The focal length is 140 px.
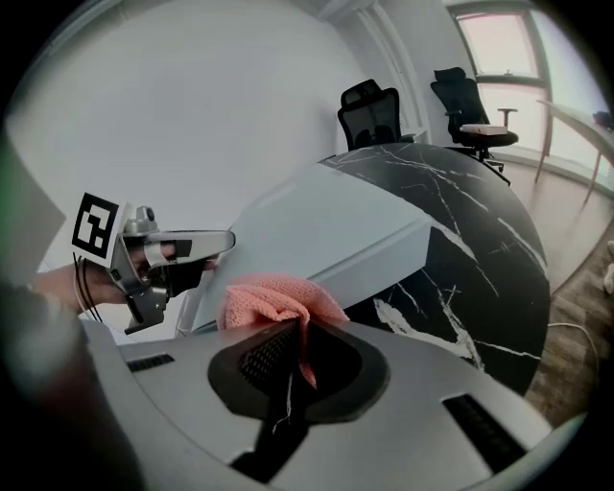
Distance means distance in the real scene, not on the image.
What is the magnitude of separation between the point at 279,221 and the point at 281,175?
882 millimetres

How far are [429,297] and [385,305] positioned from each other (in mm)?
38

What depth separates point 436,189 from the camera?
15.8 cm

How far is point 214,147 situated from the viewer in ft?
2.171

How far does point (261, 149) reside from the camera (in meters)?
0.812

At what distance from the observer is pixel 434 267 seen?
0.106 metres

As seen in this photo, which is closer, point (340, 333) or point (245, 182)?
point (340, 333)

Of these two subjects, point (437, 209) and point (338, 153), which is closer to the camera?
point (437, 209)

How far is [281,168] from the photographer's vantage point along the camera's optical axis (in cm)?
92.1

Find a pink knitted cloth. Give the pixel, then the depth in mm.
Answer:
(273,299), 97 mm

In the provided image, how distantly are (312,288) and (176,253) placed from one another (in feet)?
0.482

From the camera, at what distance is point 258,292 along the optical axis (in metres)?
0.097

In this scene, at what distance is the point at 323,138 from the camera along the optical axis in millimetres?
1021

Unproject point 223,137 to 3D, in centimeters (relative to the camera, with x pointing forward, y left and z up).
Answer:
(66.8, 49.4, 63.0)

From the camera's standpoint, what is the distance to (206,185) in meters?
0.708

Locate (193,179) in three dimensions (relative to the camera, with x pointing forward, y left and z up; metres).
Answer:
(0.657, 0.644, 0.366)

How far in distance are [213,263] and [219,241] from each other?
5.7 cm
